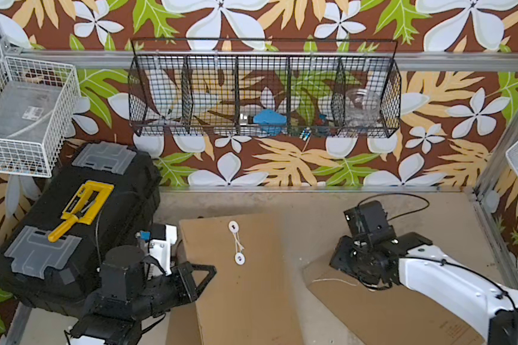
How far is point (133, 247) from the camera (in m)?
0.668
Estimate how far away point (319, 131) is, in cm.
96.1
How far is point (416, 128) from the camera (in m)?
1.112
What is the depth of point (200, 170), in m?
1.238
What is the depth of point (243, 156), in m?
1.185
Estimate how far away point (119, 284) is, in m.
0.623
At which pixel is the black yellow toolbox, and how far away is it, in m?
(70, 256), 0.866 m
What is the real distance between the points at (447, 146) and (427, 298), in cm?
67.5
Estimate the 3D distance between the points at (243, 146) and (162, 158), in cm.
22.3
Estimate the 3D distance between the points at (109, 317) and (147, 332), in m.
0.100
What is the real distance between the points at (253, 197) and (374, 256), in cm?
56.8
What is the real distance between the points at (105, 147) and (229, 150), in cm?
31.4
